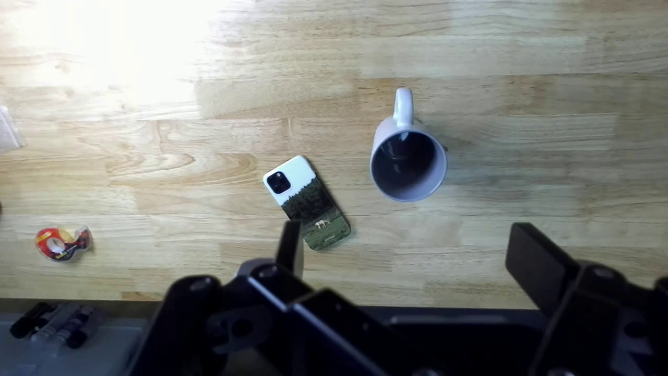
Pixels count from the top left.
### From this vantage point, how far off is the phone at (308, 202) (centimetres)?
around 57.8 centimetres

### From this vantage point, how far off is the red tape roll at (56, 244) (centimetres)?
around 63.7 centimetres

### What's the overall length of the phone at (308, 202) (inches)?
around 5.8 inches

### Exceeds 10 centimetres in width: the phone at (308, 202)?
no

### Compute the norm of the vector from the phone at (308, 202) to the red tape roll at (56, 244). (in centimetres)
around 43.3 centimetres

